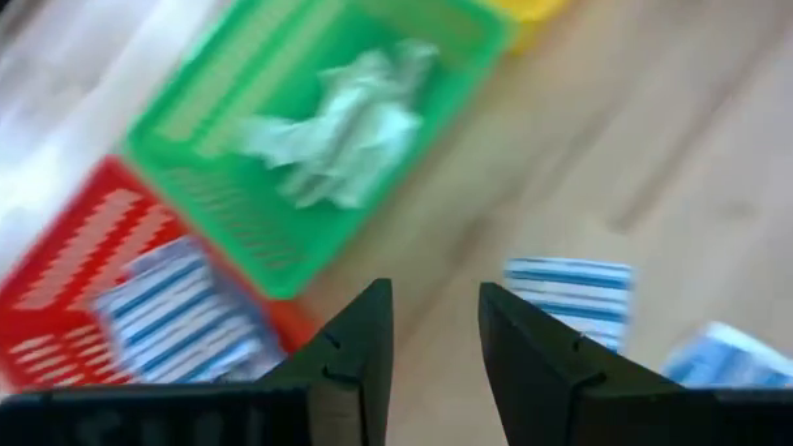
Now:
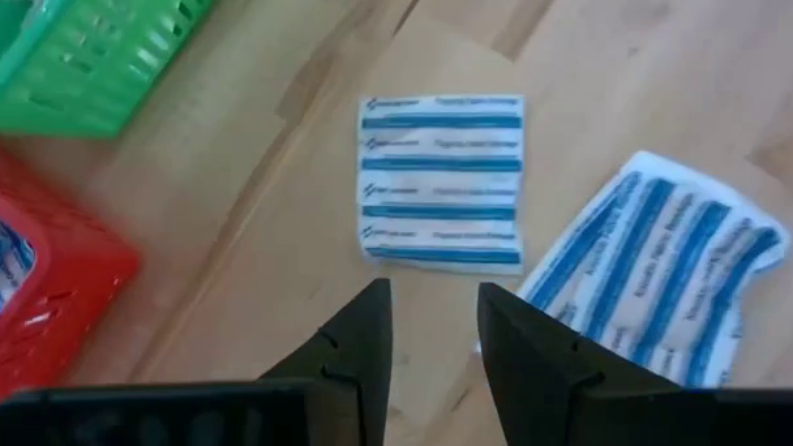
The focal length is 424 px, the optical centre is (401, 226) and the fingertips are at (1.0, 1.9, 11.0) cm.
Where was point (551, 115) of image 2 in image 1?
[653, 283]
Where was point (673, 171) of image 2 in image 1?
[741, 339]
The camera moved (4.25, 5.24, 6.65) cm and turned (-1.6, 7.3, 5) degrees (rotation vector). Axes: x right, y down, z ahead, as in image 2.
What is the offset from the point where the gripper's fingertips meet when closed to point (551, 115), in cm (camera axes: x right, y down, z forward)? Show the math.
Same point in image 1: (653, 283)
Lens distortion: small
Corrected for the turn = (653, 283) rotated by (1.6, -7.3, -5) degrees = (587, 249)
Parallax in y = 249 − 115 = 134 px
Pixels from centre = 249 − 226 = 23 px
Depth = (focal length × move down − pixels from centre × move ahead) ÷ parallax = (424 × 5.24 − 23 × 6.65) ÷ 134 = (2221.76 − 152.95) ÷ 134 = 2068.81 ÷ 134 = 15.4 cm
Right of the camera = (x − centre x) × depth ÷ focal length = (551 − 401) × 15.4 ÷ 424 = 5.4 cm
Down from the camera = (y − centre y) × depth ÷ focal length = (115 − 226) × 15.4 ÷ 424 = -4.0 cm
From the fingertips = (right, down, depth) − fingertips = (5.4, -4.0, 15.4) − (1.0, 1.9, 11.0) = (4.4, -5.9, 4.4) cm
If I closed now, would that point be between the fingertips? no
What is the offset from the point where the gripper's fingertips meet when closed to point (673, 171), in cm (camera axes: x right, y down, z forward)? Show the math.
Same point in image 1: (741, 339)
Lens distortion: small
Corrected for the turn = (741, 339) rotated by (1.6, -7.3, -5) degrees = (665, 292)
Parallax in y = 292 − 171 = 121 px
Pixels from centre = 292 − 226 = 66 px
Depth = (focal length × move down − pixels from centre × move ahead) ÷ parallax = (424 × 5.24 − 66 × 6.65) ÷ 121 = (2221.76 − 438.9) ÷ 121 = 1782.86 ÷ 121 = 14.7 cm
Right of the camera ≈ 9.6 cm
Down from the camera ≈ -1.9 cm
From the fingertips = (right, down, depth) − fingertips = (9.6, -1.9, 14.7) − (1.0, 1.9, 11.0) = (8.6, -3.8, 3.7) cm
If I closed now, would that point be between the fingertips? no
